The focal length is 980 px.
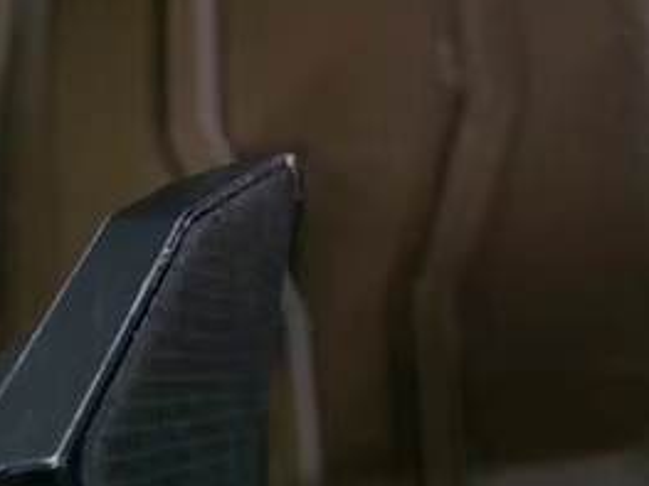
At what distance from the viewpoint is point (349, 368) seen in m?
0.098

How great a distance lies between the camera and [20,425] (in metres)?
0.065

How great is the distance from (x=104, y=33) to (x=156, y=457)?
0.181ft

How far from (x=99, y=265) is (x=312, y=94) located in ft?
0.116

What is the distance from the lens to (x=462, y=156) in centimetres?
9.7

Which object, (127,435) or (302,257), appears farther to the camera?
(302,257)

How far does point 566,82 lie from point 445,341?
0.029 meters

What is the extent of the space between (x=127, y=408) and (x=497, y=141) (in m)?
0.046

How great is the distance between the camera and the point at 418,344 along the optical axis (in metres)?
0.096

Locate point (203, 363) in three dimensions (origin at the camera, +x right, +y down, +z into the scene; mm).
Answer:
(-9, 9, 78)

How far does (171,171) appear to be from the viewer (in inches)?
4.04

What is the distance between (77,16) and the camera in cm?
11.1

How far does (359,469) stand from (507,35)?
46 mm

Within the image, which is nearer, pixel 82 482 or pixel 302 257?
pixel 82 482

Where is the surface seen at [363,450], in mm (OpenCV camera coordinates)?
(4, 20, 97)

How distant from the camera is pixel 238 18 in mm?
105

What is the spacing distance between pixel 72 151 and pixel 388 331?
0.126 ft

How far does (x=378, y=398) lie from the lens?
9.7 centimetres

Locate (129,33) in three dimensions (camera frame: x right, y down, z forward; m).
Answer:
(-0.021, -0.023, 0.109)

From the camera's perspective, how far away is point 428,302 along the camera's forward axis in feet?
0.318
